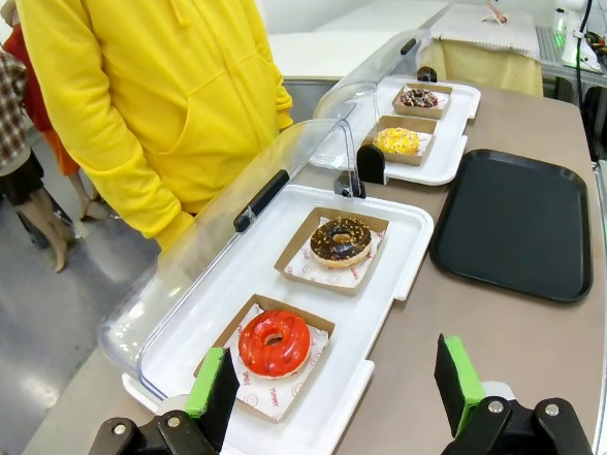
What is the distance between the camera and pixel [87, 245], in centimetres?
Close to 235.7 cm.

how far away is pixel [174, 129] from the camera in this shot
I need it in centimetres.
That's 58.5 cm.

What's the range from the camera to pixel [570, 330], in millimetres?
About 401 mm from the camera.

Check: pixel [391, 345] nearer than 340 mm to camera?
No.

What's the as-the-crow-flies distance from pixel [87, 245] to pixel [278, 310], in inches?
~94.7 in

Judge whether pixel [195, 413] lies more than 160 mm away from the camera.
No.

